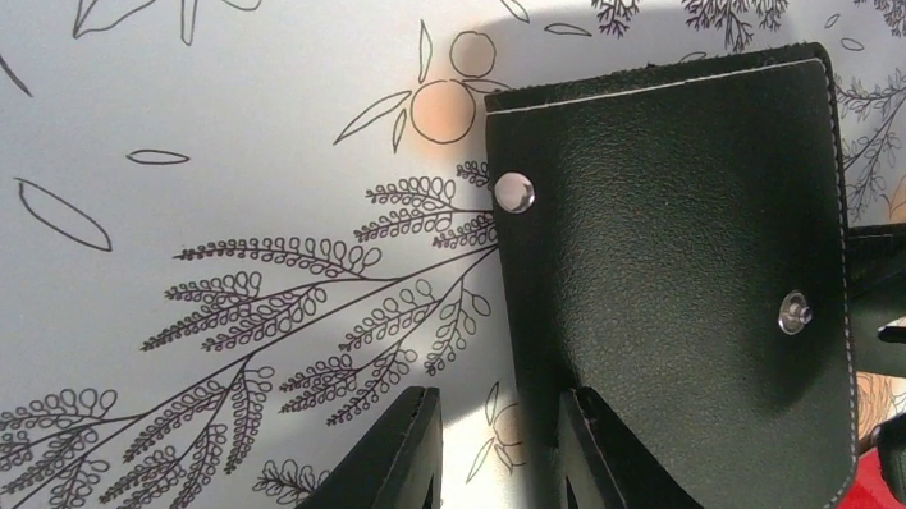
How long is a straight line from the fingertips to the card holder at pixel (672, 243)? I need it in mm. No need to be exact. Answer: 43mm.
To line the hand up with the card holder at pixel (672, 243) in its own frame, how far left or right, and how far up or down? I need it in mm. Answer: Right: 30mm; up: 25mm.
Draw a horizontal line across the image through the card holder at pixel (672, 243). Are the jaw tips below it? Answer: Yes.
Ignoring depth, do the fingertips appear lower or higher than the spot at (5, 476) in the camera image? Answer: Higher.
